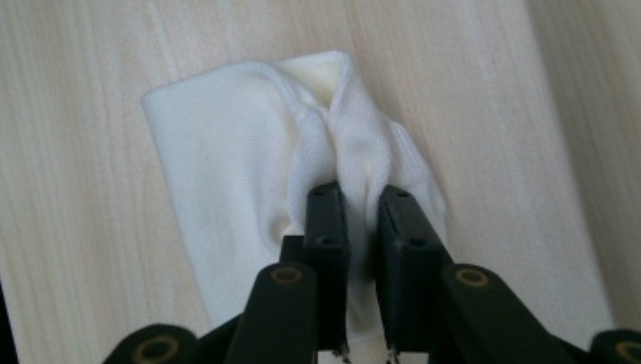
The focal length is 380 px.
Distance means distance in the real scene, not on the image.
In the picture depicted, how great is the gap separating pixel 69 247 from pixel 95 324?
0.097 feet

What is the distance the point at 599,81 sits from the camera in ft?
0.388

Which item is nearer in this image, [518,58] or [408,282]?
[408,282]

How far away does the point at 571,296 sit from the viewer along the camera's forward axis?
0.386 ft

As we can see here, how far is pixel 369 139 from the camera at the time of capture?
96 millimetres

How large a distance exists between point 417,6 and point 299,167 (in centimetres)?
7.3

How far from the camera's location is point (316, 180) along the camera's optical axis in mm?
94

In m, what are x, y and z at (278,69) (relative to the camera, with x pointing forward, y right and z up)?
(0.100, -0.011, 0.029)

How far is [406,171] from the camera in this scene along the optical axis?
99 mm

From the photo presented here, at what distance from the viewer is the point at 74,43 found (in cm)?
14.0

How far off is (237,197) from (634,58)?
126 mm

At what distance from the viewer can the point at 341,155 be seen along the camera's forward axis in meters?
0.094

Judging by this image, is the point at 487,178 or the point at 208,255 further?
the point at 487,178

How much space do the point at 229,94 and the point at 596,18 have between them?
0.115m

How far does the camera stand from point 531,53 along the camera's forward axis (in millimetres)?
121

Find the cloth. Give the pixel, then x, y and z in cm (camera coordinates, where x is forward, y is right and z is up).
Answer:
[237,152], at (9.6, -2.1, 0.8)

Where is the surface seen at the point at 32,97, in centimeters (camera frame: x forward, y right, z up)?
(14.1, -10.7, 3.1)
